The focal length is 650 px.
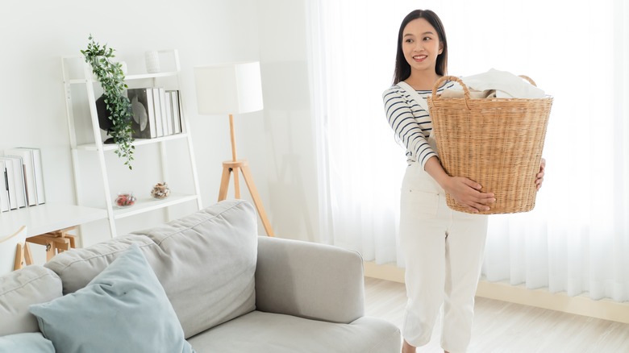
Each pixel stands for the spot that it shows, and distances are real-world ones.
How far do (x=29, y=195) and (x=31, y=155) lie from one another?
198mm

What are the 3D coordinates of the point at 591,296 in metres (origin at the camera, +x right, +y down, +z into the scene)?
(1.39, 0.60, 3.24)

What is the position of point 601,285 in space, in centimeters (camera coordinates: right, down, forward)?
(143, 55, 323)

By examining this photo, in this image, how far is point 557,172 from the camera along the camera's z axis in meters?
3.29

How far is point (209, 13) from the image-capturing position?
4.19 metres

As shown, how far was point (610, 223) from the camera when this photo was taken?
10.4 ft

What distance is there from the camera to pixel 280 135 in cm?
449

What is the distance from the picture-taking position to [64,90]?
3396 mm

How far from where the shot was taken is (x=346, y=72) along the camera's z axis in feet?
13.1

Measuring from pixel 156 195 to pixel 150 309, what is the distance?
1.97 m

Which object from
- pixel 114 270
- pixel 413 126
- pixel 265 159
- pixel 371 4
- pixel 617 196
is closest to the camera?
pixel 114 270

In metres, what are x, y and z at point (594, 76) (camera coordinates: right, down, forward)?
(1.34, -0.48, 3.10)

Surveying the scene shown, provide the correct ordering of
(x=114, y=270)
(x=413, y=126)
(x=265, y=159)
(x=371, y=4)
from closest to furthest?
(x=114, y=270)
(x=413, y=126)
(x=371, y=4)
(x=265, y=159)

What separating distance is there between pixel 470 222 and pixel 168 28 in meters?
2.39

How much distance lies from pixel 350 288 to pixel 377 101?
1830mm

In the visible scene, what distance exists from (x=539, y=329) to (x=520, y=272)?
384 millimetres

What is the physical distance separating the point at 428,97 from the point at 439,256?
594 millimetres

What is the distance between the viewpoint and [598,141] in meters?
3.15

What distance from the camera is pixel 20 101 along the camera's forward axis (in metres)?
3.22

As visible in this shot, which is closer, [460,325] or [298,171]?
[460,325]

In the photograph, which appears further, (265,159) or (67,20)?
(265,159)

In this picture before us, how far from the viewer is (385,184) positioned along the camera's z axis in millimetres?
3926

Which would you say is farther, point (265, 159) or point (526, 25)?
point (265, 159)
